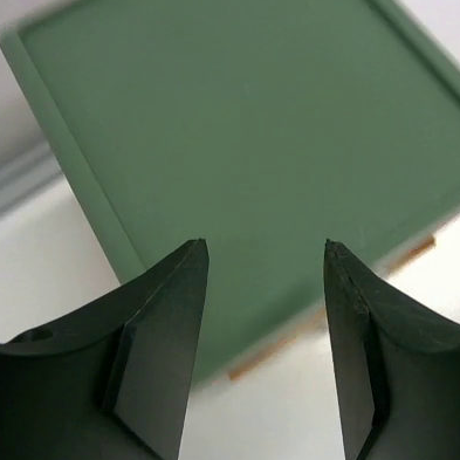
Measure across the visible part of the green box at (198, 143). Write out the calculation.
Physical size ≈ 17.8 cm
Edge pixels: (88, 217), (400, 9)
Size in pixels = √((400 − 88)² + (217 − 9)²) = 375 px
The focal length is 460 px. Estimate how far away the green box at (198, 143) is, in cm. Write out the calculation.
Distance from the camera = focal length × physical size / size in pixels = 460 × 17.8 / 375 = 21.8 cm
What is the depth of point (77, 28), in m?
0.229
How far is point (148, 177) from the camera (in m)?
0.203
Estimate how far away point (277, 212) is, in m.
0.197
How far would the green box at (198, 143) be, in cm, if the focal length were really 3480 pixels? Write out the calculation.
Distance from the camera = focal length × physical size / size in pixels = 3480 × 17.8 / 375 = 165.2 cm
